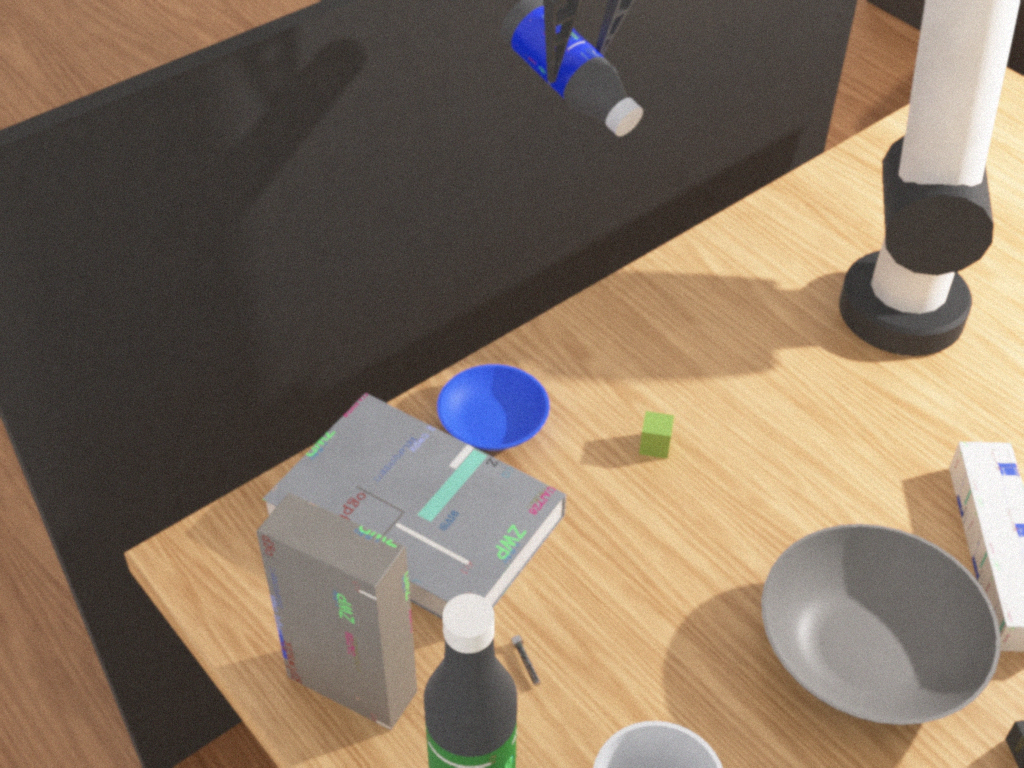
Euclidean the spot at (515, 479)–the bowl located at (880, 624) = 31.2 centimeters.
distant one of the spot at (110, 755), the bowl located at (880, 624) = The spot at (110, 755).
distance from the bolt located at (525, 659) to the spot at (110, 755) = 93.4 centimeters.
